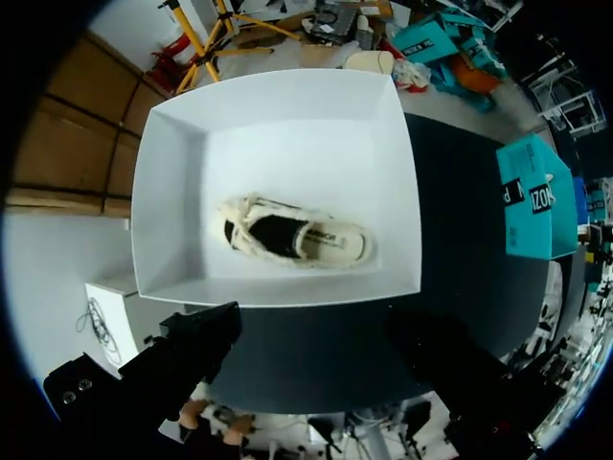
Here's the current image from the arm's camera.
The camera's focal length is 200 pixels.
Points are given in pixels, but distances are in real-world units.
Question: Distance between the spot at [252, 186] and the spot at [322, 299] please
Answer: I'd say 233 mm.

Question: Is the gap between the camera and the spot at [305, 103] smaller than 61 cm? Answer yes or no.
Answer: yes

